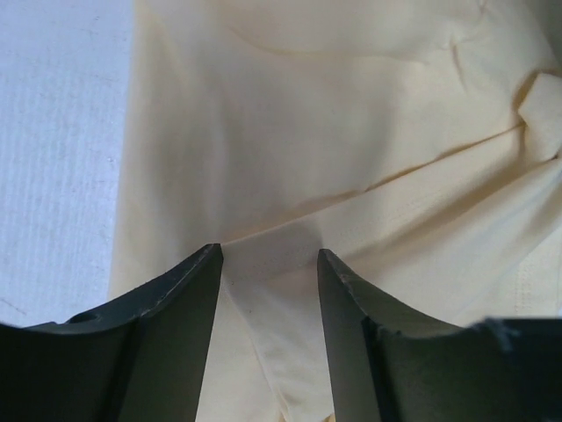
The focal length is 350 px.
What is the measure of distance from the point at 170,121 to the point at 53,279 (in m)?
0.089

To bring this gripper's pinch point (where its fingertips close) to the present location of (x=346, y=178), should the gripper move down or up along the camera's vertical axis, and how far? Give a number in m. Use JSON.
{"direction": "up", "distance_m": 0.033}

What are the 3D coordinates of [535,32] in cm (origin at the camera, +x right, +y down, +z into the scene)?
(11.4, -8.1, 15.2)

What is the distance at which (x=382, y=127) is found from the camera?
14.9cm

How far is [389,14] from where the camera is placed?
13.3cm

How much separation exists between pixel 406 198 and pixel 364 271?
1.51 inches

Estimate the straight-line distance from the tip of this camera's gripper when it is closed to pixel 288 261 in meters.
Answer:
0.013

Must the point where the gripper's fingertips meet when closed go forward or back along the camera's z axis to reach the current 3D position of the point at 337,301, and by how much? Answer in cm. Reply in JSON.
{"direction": "back", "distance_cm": 5.2}

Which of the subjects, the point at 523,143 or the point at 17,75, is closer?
the point at 17,75

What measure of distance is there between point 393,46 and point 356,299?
107 millimetres

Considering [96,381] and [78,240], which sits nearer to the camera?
[96,381]

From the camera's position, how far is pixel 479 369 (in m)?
0.033

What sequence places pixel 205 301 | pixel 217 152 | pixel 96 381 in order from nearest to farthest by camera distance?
pixel 96 381 → pixel 205 301 → pixel 217 152

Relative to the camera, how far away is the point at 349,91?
0.476 feet

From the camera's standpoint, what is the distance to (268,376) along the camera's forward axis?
174mm

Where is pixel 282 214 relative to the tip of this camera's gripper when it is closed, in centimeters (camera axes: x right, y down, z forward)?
(0.6, -1.7, 0.4)

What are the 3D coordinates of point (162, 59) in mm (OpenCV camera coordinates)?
(-46, -61, 134)

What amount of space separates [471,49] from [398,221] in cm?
7.8

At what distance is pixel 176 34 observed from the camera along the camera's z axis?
5.20 inches

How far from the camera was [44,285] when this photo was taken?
15.3 centimetres

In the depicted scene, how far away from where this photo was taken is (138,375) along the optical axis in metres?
0.066

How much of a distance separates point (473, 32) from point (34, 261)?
21.1 centimetres

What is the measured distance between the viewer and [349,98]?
14.6 centimetres

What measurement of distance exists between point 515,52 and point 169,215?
0.555ft

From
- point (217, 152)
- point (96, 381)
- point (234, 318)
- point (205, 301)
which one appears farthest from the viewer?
point (234, 318)

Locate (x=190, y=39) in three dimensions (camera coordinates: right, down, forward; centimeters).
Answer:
(-3.5, -6.8, 13.3)

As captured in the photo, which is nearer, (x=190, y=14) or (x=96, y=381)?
(x=96, y=381)
